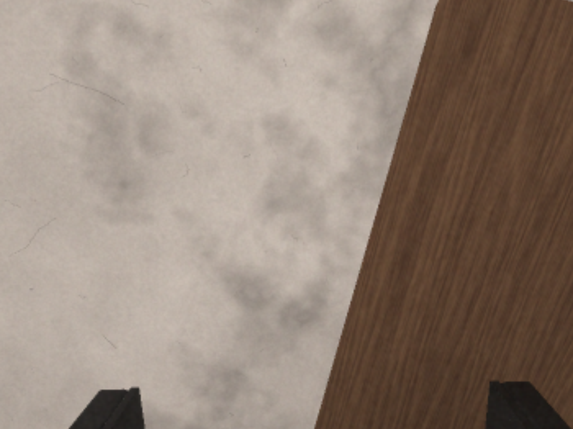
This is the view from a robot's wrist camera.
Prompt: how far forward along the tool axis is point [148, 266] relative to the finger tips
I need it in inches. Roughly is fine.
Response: Looking down the gripper's axis, the fingertips are behind point [148, 266] by 2 in.

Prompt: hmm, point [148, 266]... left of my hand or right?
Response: The side of the gripper that point [148, 266] is on is the left.

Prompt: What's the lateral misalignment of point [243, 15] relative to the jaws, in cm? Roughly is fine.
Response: In the left-right direction, point [243, 15] is displaced from the claw by 2 cm left.

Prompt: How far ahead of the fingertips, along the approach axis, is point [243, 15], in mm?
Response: The gripper's remaining advance to be level with point [243, 15] is 51 mm.

